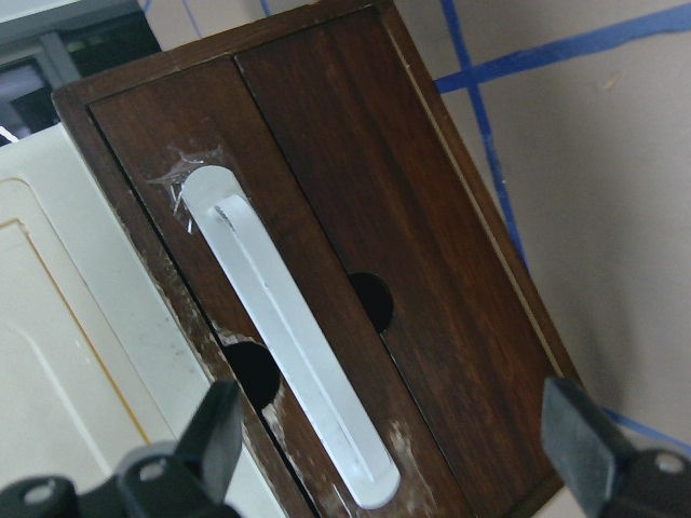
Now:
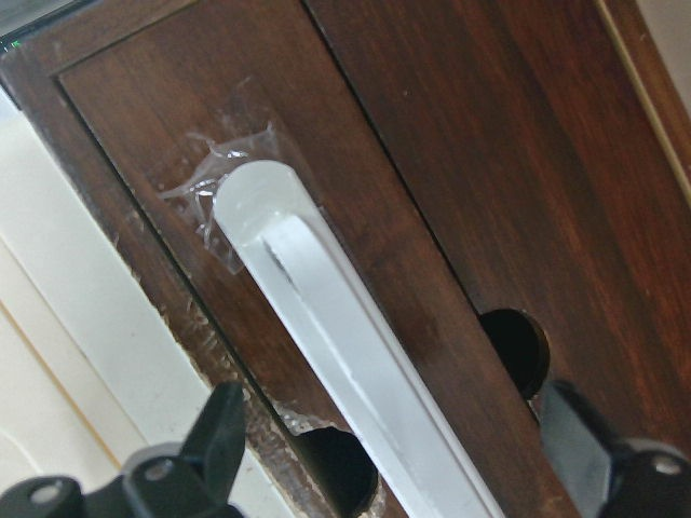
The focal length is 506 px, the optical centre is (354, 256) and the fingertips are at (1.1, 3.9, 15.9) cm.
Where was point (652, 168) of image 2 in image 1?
[454, 194]
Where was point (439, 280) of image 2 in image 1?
[323, 250]
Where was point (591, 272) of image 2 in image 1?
[418, 253]
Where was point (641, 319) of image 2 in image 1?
[452, 287]
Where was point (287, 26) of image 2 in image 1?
[232, 91]
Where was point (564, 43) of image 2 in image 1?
[399, 117]
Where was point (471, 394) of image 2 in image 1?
[342, 326]
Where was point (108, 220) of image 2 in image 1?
[112, 194]
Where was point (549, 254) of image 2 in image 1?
[392, 240]
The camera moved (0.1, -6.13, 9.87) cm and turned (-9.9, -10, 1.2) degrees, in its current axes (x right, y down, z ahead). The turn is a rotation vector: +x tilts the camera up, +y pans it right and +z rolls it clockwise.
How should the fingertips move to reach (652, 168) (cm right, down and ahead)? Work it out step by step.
Match in image 1: (454, 194)
Lens distortion: small
Corrected for the turn = (454, 194) rotated by (9.9, 10, -1.2) degrees = (554, 93)
Parallax in x = 554 - 652 = -98 px
Pixels from centre = 554 - 354 = 200 px
Depth = (focal length * move right - pixels from centre * move ahead) / parallax = (506 * 0.1 - 200 * 9.87) / (-98) = (50.6 - 1974) / (-98) = -1923.4 / (-98) = 19.6 cm
Right of the camera = (x - centre x) * depth / focal length = (652 - 354) * 19.6 / 506 = 11.5 cm
Down from the camera = (y - centre y) * depth / focal length = (168 - 256) * 19.6 / 506 = -3.4 cm
Offset = (right, down, depth) - fingertips = (11.5, -3.4, 19.6) - (1.1, 3.9, 15.9) = (10.4, -7.3, 3.7) cm
Between the fingers? no
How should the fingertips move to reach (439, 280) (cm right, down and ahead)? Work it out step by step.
Match in image 1: (323, 250)
Lens distortion: small
Corrected for the turn = (323, 250) rotated by (9.9, 10, -1.2) degrees = (411, 161)
Parallax in y = 161 - 280 = -119 px
Pixels from centre = 161 - 256 = -95 px
Depth = (focal length * move down - pixels from centre * move ahead) / parallax = (506 * (-6.13) - (-95) * 9.87) / (-119) = (-3101.78 - (-937.65)) / (-119) = -2164.13 / (-119) = 18.2 cm
Right of the camera = (x - centre x) * depth / focal length = (439 - 354) * 18.2 / 506 = 3.1 cm
Down from the camera = (y - centre y) * depth / focal length = (280 - 256) * 18.2 / 506 = 0.9 cm
Offset = (right, down, depth) - fingertips = (3.1, 0.9, 18.2) - (1.1, 3.9, 15.9) = (2.0, -3.0, 2.3) cm
Between the fingers? no
